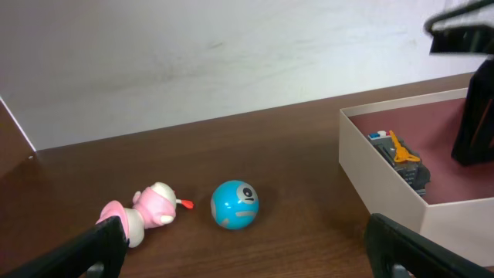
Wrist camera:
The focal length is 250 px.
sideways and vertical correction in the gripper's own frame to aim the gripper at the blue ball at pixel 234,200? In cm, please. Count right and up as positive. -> [-1.5, -11.7]
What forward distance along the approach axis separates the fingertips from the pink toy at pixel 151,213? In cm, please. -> 17.5
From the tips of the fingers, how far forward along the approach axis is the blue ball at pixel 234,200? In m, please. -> 0.157
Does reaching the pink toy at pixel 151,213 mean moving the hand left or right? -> left
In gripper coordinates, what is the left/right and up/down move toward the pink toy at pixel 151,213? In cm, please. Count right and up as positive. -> [-12.3, -15.4]
